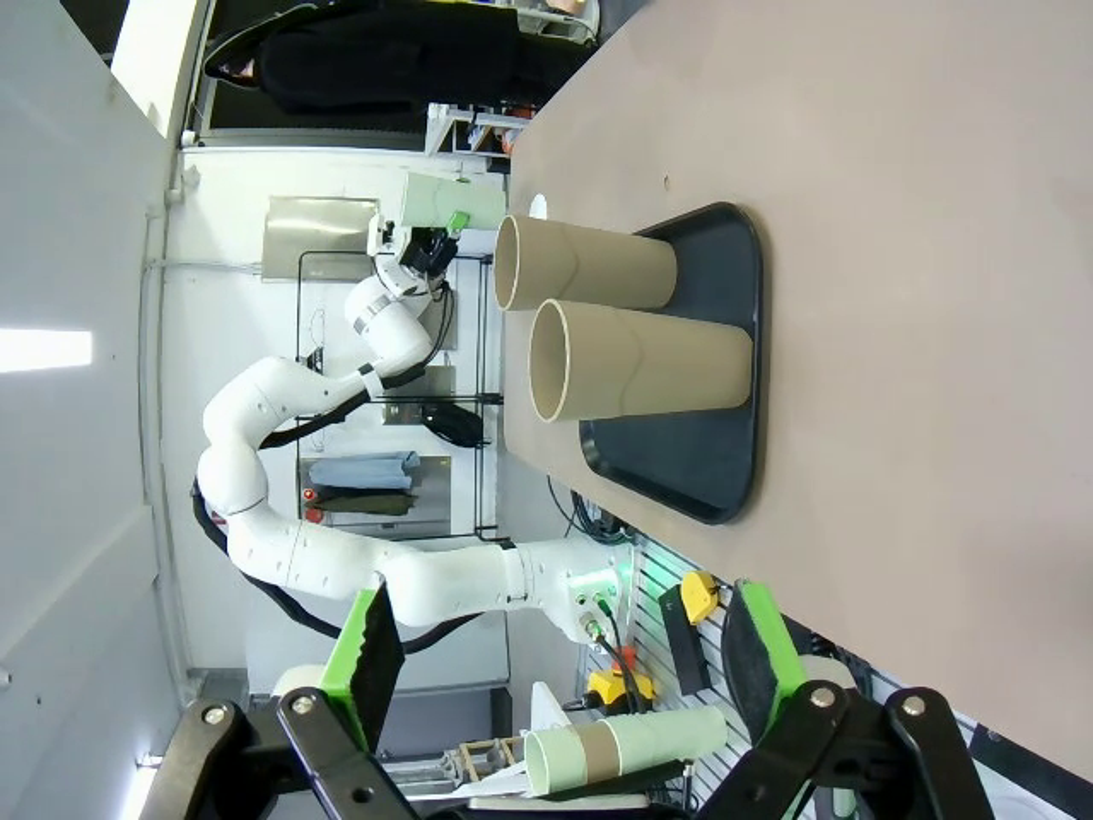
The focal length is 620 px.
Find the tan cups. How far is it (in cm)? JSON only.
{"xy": [600, 274], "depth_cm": 53.1}
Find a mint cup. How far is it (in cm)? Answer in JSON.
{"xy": [625, 750], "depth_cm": 65.8}
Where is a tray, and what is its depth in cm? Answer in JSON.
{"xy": [718, 427], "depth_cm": 50.5}
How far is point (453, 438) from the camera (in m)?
3.924
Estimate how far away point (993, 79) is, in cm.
23.1
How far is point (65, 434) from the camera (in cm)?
240.5
